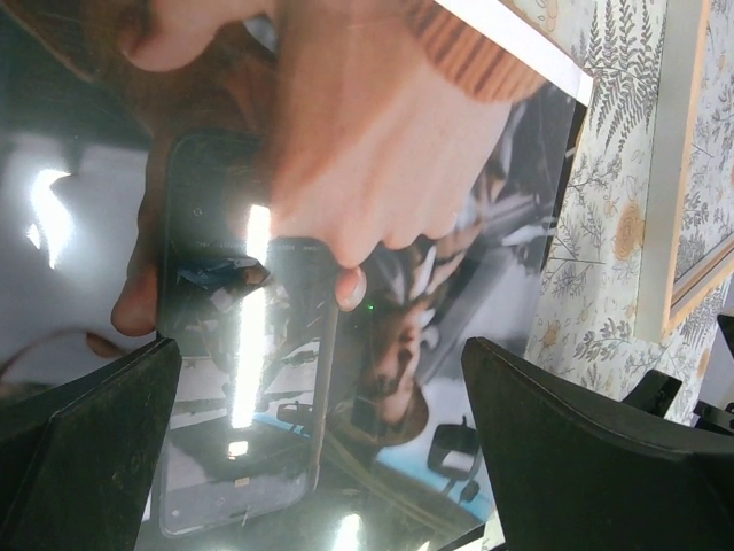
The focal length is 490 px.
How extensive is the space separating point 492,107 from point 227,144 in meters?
0.140

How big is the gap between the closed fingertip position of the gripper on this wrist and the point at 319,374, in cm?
4.9

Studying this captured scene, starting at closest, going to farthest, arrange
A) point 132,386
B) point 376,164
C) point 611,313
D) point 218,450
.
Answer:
point 132,386 → point 218,450 → point 376,164 → point 611,313

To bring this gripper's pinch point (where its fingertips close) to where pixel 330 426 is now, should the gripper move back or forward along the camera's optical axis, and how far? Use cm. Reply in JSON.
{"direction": "forward", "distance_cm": 5.4}

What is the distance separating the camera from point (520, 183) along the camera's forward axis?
263 mm

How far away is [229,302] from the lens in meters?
0.160

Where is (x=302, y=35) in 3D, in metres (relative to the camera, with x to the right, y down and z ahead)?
(-0.022, -0.079, 0.161)

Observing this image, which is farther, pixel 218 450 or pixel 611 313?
pixel 611 313

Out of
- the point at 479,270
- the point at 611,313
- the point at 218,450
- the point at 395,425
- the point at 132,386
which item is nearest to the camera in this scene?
the point at 132,386

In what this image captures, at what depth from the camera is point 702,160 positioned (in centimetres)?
47.8

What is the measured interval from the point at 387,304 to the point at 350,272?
2.7cm

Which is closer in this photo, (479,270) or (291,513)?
(291,513)

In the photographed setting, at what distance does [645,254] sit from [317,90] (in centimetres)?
35.3

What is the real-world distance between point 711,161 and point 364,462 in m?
0.473

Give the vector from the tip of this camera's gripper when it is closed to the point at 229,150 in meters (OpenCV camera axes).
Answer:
(-0.029, -0.059, 0.002)

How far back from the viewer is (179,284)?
146 millimetres

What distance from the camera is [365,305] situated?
204mm

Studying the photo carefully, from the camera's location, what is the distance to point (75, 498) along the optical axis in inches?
3.25

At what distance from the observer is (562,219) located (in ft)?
1.029

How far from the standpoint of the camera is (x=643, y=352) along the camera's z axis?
1.565 ft

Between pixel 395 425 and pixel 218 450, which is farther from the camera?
pixel 395 425

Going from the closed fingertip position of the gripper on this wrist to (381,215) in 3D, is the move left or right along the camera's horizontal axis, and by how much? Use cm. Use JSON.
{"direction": "right", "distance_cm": 1.9}

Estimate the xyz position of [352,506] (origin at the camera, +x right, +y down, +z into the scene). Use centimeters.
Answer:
(-0.7, 10.5, 22.2)

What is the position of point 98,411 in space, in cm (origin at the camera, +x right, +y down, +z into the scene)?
(-5.2, 2.6, 9.1)

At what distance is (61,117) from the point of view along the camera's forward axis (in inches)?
4.61

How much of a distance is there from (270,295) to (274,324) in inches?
0.43

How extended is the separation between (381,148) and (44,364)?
0.448 feet
